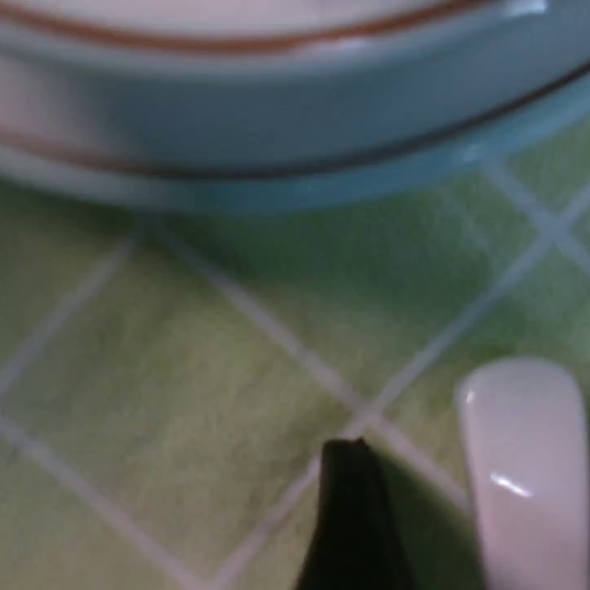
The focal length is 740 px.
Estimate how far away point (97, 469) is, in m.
0.12
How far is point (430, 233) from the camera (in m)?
0.11
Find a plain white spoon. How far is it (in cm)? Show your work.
Position in the image: (521, 408)
Endpoints: (471, 484), (589, 468)
Size in pixels = √((589 - 471)² + (484 - 468)²) = 119 px
Real size ≈ 1.7 cm
Depth = focal length · real size / size in pixels = 740 · 1.7 / 119 = 10.6 cm
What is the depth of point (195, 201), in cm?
10.0
